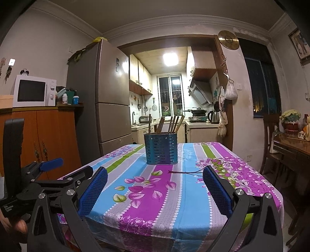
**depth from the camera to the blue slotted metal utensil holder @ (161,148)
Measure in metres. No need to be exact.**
0.51

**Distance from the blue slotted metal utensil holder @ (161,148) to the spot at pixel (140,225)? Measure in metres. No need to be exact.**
0.35

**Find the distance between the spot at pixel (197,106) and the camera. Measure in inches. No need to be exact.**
130

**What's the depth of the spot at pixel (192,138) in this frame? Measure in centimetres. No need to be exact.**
170

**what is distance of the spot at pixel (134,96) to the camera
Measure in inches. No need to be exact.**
126

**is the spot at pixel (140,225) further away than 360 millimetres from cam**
nope

